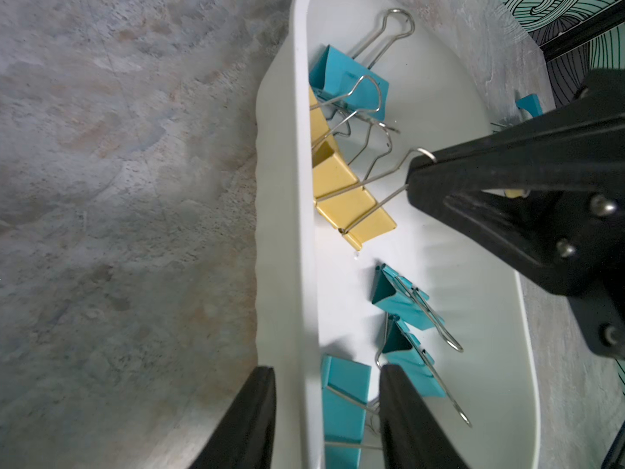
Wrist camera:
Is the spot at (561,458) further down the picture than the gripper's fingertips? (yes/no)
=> Yes.
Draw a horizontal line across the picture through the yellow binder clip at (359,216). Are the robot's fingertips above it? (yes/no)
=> No.
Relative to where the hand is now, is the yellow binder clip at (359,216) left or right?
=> Right.
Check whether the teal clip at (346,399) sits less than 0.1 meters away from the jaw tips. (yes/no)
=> Yes.
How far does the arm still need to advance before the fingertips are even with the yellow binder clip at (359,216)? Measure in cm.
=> About 9.3 centimeters.
